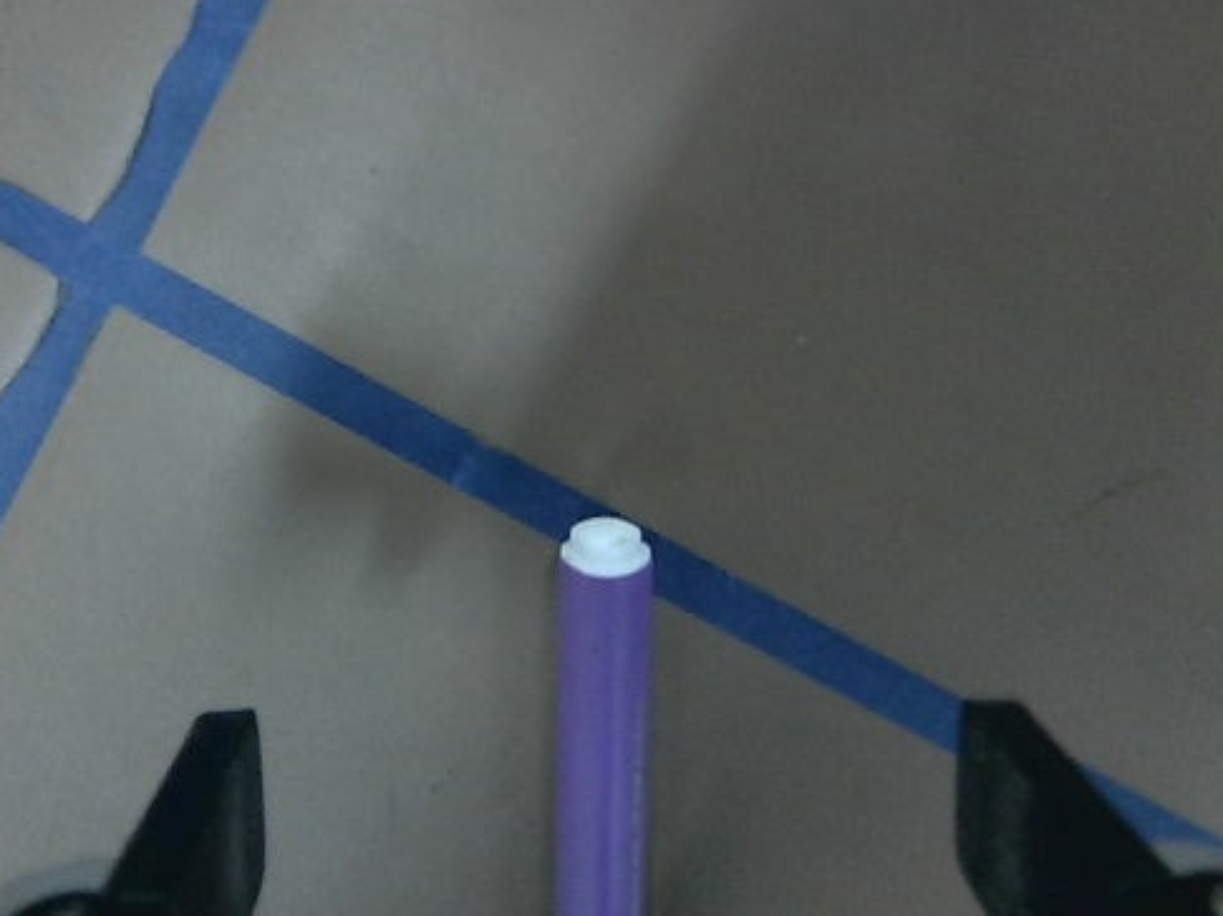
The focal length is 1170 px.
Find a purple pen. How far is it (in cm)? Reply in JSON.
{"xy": [608, 574], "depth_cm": 19.3}
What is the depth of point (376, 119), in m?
0.194
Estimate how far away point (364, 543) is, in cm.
20.5
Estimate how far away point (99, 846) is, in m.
0.215
